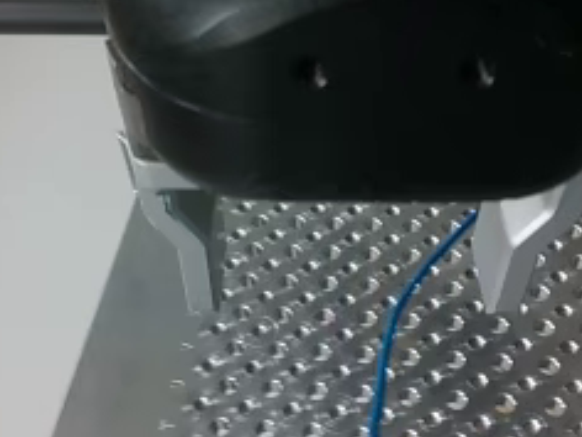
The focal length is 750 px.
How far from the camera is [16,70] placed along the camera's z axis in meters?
1.730

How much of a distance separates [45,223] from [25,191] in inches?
4.13

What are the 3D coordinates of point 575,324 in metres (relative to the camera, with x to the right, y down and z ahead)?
(0.130, 0.048, 0.340)

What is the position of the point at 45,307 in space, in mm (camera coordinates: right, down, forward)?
(-414, 150, 1266)

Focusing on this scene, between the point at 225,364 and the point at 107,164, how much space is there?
122.9 cm

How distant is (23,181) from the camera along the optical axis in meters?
1.493

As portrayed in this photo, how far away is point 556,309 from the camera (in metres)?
0.348

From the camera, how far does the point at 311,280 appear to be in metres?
0.369

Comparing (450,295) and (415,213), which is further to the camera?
(415,213)

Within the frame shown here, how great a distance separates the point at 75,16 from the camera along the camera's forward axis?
60.8 centimetres

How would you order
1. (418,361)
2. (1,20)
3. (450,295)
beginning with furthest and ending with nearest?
(1,20), (450,295), (418,361)

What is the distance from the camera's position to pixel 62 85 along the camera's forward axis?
1.683 m

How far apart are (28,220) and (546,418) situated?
1263 mm

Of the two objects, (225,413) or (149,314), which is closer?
(225,413)

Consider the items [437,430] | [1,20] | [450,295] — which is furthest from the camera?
[1,20]

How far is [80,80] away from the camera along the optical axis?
1687mm

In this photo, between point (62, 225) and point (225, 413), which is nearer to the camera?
point (225, 413)

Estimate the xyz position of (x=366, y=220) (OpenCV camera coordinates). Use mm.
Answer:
(40, 1, 394)

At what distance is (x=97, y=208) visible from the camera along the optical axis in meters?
1.428

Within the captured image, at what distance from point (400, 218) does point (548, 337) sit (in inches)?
3.83

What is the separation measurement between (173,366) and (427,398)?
0.376ft

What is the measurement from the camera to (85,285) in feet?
4.264

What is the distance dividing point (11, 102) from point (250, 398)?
1.492m
